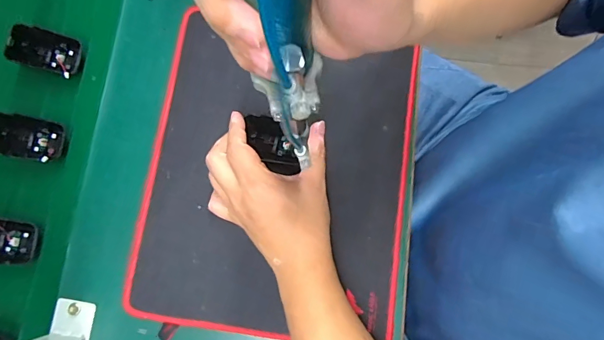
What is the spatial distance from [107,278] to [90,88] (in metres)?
0.21

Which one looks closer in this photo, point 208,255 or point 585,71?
point 585,71

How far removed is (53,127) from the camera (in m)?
0.41

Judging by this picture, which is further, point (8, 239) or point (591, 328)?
point (8, 239)

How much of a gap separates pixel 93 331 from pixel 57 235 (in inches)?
4.10

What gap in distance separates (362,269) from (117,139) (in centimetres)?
29.5

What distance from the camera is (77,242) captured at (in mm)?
402

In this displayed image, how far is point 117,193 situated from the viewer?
0.41 metres

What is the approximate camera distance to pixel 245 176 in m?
0.34

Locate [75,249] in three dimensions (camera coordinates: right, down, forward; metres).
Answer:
(-0.233, 0.082, 0.401)

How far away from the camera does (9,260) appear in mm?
386

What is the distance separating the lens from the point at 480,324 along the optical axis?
11.62 inches

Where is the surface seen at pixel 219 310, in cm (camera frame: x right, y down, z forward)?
(-8.1, 13.9, 38.9)

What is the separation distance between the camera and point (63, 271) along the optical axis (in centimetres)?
39.6

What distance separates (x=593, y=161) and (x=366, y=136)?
0.721ft

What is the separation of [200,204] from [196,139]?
7.2 cm

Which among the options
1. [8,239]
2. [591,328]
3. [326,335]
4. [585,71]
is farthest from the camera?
[8,239]

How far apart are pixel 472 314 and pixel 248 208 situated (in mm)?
198

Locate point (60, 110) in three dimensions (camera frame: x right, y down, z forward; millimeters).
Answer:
(-265, -66, 428)

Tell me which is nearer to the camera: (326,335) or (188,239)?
(326,335)

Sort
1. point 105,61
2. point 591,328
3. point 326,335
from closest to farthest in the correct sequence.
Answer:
point 591,328 → point 326,335 → point 105,61

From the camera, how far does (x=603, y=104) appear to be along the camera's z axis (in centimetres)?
25.4

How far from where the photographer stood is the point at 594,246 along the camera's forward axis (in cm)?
21.3
